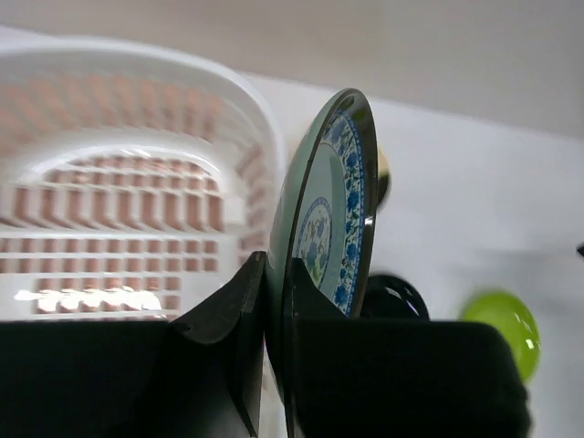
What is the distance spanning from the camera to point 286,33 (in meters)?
0.429

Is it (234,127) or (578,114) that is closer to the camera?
(234,127)

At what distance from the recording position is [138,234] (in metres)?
0.420

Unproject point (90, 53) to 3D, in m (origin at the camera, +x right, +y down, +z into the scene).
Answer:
(-0.167, -0.140, 0.294)

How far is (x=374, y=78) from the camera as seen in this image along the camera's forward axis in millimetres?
516

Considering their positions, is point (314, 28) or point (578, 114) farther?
point (578, 114)

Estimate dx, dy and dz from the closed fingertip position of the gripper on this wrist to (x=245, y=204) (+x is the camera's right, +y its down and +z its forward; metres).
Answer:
(-0.046, -0.036, 0.256)

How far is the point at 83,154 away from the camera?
41.7cm

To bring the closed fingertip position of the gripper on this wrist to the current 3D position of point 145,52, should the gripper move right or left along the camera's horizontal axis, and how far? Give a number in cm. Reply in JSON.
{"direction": "left", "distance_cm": 11.8}

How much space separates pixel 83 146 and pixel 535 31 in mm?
542

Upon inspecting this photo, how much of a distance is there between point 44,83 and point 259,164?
20.2 cm

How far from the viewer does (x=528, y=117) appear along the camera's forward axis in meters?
0.612

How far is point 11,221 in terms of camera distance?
0.381 m

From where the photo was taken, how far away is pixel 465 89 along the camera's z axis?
53.6 cm

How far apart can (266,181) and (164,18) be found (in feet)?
0.788

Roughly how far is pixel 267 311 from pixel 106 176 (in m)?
0.385

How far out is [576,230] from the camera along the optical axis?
64.8 centimetres

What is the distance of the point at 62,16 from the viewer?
0.411m

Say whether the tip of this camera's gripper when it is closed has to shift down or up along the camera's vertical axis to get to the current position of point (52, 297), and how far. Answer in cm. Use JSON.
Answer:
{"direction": "down", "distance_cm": 6.4}

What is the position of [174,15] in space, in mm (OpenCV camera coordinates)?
(-134, -236, 405)

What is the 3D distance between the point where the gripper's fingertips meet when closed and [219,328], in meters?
0.076

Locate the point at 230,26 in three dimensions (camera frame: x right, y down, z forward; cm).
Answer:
(-7.3, -23.1, 42.1)

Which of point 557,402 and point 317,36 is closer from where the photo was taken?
point 317,36

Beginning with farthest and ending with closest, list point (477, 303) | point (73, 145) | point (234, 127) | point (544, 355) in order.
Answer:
point (544, 355), point (477, 303), point (73, 145), point (234, 127)

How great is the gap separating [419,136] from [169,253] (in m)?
0.423

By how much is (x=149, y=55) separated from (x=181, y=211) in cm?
17.8

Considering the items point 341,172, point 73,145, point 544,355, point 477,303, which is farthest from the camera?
point 544,355
